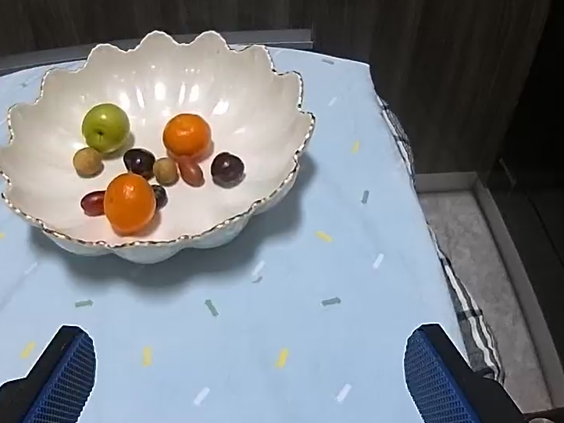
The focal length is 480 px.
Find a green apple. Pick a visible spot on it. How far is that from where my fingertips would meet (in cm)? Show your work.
Where the fingertips would meet: pixel (252, 335), depth ≈ 12.9 cm
Green apple: pixel (105, 126), depth ≈ 44.0 cm
Ahead = object depth − fingertip depth = 44.0 − 12.9 = 31.1 cm
Right of the fingertips ≈ -13.6 cm
Down from the fingertips ≈ -10.8 cm
Straight-line distance = √(ahead² + right² + down²) = √(31.1² + (-13.6)² + (-10.8)²) = 35.6 cm
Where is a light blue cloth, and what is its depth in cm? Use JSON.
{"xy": [252, 359], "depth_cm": 32.9}
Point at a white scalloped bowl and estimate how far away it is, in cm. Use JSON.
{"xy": [252, 109], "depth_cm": 47.7}
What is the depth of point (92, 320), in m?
0.353
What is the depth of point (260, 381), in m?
0.317
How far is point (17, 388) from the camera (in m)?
0.084
